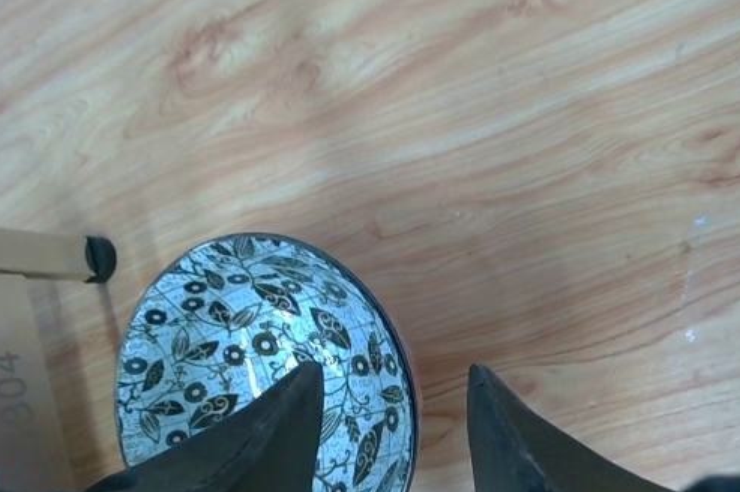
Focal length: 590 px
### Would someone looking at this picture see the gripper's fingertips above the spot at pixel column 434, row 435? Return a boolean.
True.

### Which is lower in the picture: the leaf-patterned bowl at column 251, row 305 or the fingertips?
In the picture, the fingertips appear lower than the leaf-patterned bowl at column 251, row 305.

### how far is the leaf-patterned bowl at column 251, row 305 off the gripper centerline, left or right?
It's 60 millimetres to the left.

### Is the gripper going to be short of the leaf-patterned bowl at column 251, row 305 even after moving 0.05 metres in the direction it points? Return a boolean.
True

